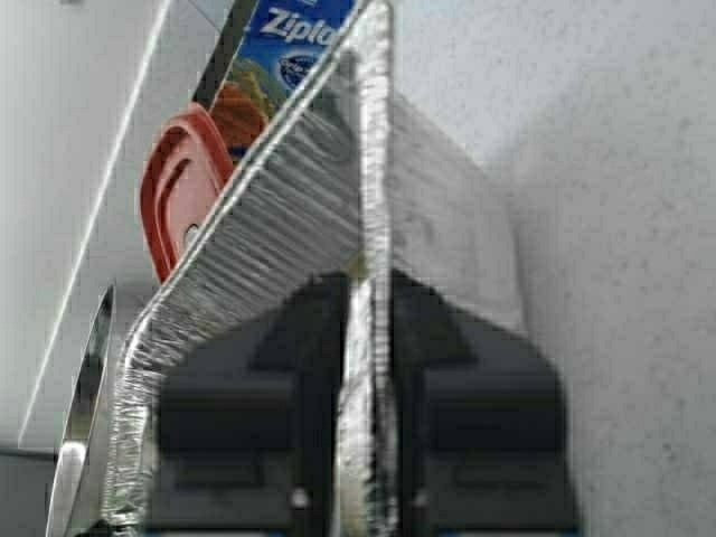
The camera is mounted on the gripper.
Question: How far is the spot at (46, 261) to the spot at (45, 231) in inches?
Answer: 2.0

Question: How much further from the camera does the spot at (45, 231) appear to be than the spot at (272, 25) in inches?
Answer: 7.3

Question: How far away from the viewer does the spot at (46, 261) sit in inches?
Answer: 25.0

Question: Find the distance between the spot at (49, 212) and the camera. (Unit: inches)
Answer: 22.5

